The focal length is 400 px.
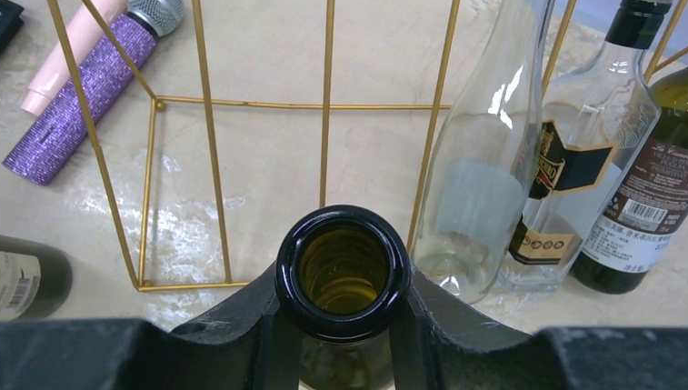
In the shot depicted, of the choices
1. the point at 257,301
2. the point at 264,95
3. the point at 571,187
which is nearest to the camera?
the point at 257,301

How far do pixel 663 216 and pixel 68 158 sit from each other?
0.548m

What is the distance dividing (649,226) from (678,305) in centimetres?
18.5

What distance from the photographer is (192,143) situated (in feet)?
1.364

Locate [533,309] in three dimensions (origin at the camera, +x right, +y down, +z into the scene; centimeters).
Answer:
(20.3, 12.3, 41.6)

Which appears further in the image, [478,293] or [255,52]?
[255,52]

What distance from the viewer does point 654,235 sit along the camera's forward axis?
0.339 metres

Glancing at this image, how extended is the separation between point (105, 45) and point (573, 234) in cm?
47.5

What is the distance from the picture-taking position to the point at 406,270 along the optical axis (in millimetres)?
103

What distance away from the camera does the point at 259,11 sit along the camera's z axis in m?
0.464

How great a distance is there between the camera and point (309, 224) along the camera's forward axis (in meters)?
0.103

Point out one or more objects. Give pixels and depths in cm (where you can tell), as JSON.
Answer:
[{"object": "black-capped bottle", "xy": [584, 165], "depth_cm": 29.8}, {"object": "clear bottle", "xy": [489, 165]}]

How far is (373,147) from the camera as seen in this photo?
0.439 meters

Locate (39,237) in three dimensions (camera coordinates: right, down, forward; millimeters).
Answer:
(-290, 41, 375)

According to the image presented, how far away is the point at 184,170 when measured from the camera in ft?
1.338

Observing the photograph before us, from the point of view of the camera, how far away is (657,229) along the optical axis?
33.6cm

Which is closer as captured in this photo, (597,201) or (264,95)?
(597,201)

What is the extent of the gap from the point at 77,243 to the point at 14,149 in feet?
0.327
